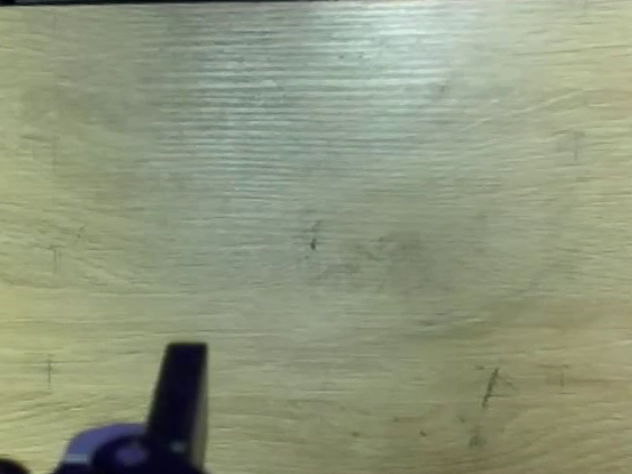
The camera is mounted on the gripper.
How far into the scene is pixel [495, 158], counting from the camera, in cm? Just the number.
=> 45.2
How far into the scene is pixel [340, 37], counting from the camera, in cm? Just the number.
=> 45.7
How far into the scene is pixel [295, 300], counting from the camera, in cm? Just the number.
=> 45.4
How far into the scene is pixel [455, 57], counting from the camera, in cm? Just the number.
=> 45.4
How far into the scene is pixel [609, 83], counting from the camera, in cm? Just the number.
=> 45.1
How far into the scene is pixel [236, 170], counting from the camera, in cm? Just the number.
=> 45.7
